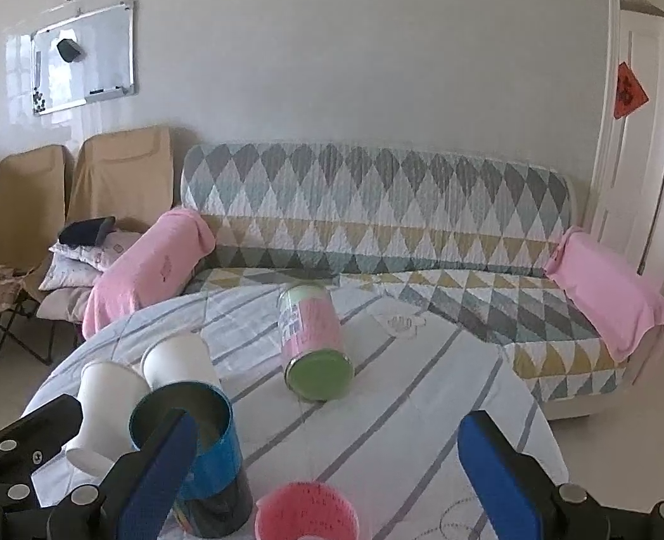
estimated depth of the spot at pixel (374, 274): 5 ft
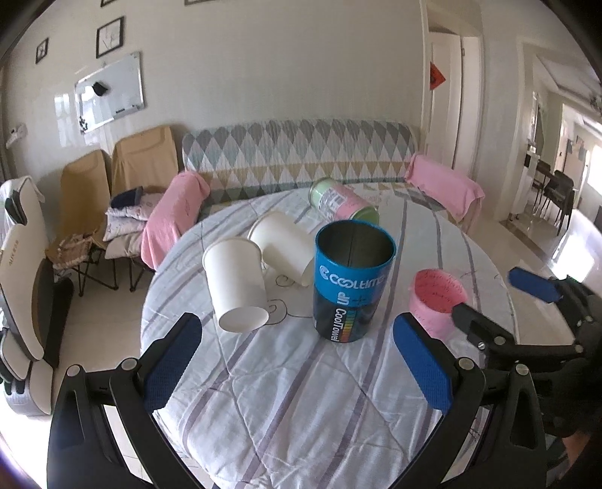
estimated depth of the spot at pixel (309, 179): 4 ft
